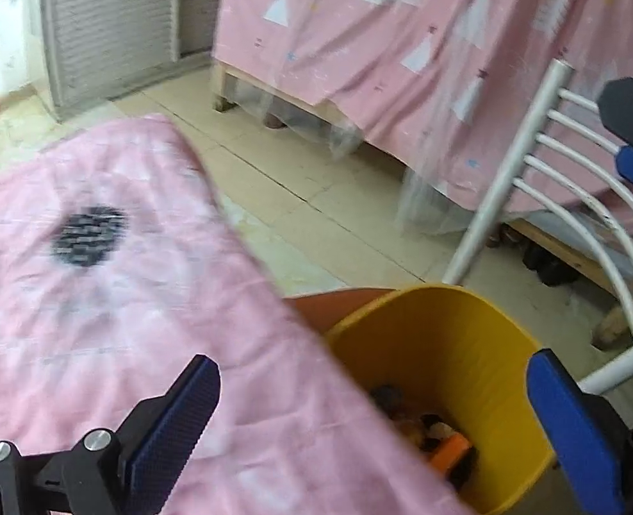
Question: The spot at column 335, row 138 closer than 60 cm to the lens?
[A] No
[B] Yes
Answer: A

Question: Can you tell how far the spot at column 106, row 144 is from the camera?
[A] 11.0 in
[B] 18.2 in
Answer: A

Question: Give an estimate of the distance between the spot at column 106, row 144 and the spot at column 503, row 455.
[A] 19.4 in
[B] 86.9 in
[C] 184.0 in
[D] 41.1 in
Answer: A

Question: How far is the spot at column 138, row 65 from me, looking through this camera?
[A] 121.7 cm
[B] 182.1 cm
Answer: B

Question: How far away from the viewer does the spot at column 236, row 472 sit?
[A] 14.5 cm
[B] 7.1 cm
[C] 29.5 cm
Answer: A

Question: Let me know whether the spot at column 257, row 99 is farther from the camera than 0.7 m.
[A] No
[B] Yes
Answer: B

